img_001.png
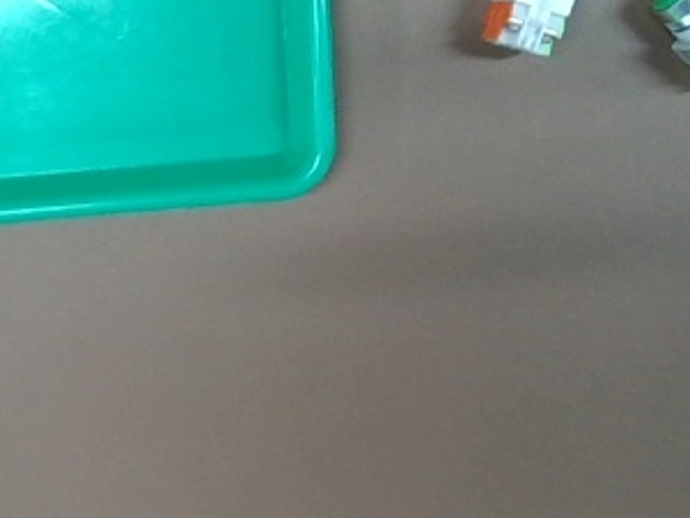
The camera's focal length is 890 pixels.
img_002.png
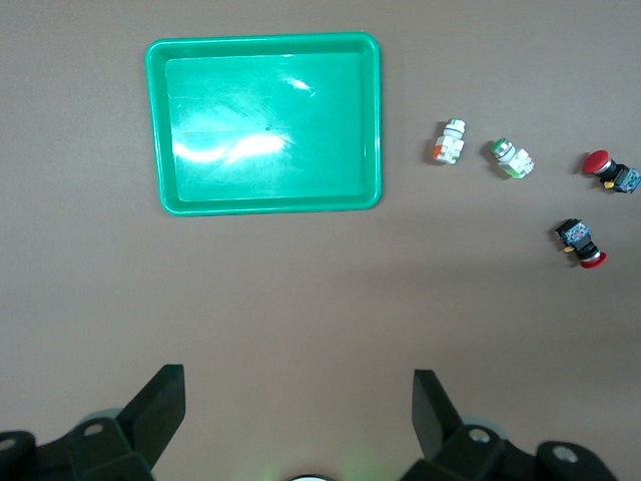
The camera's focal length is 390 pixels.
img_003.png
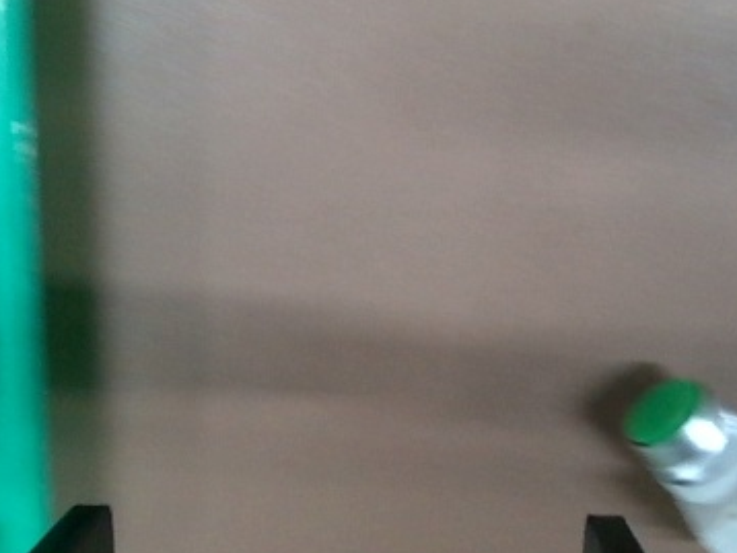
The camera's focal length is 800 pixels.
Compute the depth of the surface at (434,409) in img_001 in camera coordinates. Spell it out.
fifty-five centimetres
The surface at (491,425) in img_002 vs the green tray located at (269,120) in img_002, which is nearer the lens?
the green tray located at (269,120) in img_002
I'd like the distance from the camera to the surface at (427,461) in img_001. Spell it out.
fifty-six centimetres
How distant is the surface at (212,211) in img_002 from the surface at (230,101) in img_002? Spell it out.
seventeen centimetres
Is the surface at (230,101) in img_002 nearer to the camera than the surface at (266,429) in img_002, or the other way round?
the surface at (230,101) in img_002
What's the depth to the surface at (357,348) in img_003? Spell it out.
twenty-five centimetres
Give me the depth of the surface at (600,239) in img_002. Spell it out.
sixty-four centimetres
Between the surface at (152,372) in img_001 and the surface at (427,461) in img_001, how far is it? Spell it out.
eighteen centimetres
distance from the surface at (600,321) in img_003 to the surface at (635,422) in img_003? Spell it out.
three centimetres
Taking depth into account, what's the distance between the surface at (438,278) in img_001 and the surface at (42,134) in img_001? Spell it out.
twenty-four centimetres
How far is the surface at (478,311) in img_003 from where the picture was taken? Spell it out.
twenty-four centimetres
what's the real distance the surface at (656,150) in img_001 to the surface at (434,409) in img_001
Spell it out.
twenty centimetres
